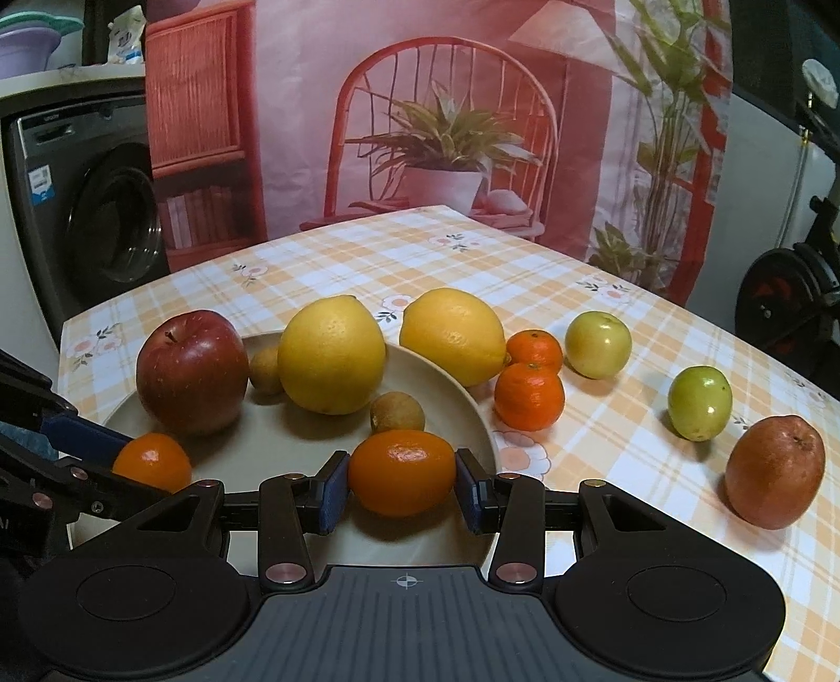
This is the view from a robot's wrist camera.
Estimate the lemon at [331, 351]'s real width, not how big it looks in the image.

5.4 cm

Who's farther from the camera here, the red apple at [193, 361] or the tangerine at [400, 472]?

the red apple

What's the 3D distance the plate at [275, 439] to the tangerine at [400, 472]?

8.9 cm

